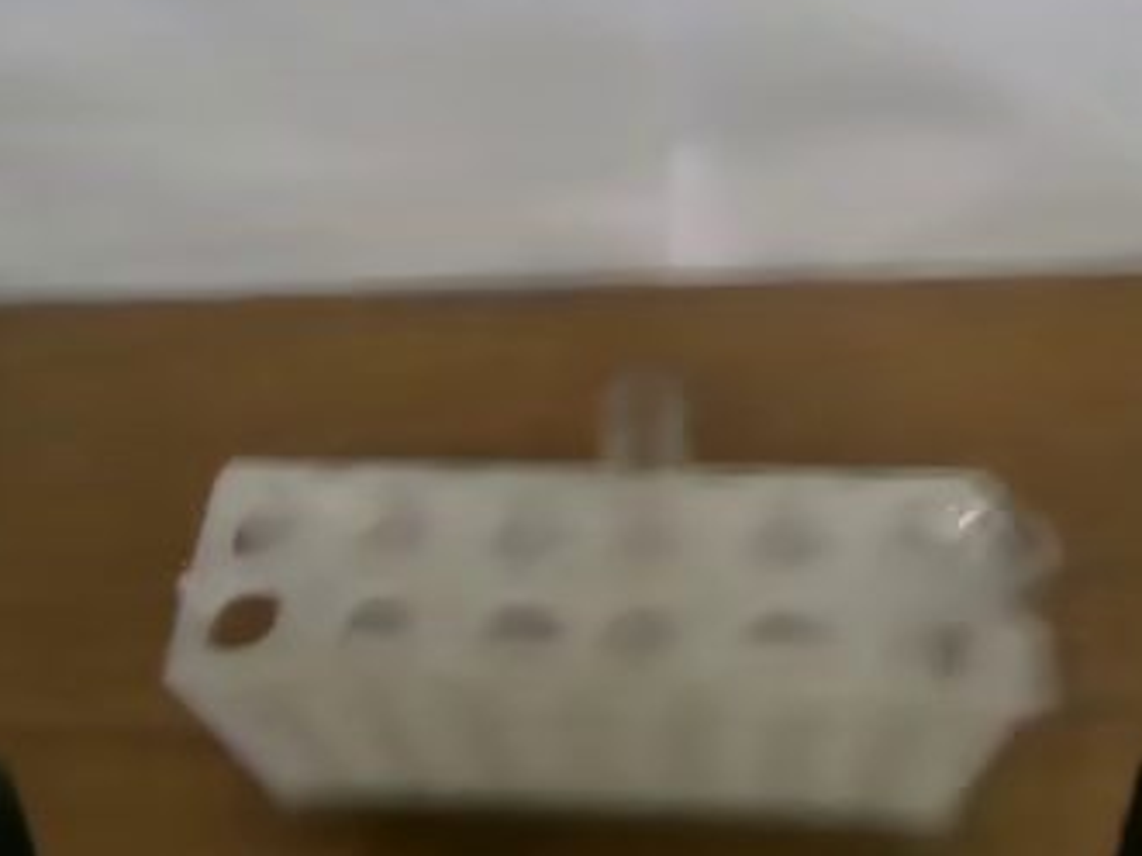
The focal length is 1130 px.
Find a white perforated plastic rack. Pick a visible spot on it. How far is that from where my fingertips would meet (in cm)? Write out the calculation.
Where the fingertips would meet: at (579, 816), depth: about 9.8 cm
White perforated plastic rack: at (636, 629), depth: about 23.5 cm
Forward = object depth - fingertip depth = 23.5 - 9.8 = 13.7 cm
Right of the fingertips: about 1.3 cm
Down from the fingertips: about 0.2 cm
Total distance = sqrt(forward^2 + right^2 + down^2) = sqrt(13.7^2 + 1.3^2 + 0.2^2) = 13.8 cm
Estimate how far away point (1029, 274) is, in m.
0.397
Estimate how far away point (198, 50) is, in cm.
33.2
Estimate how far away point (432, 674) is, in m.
0.240
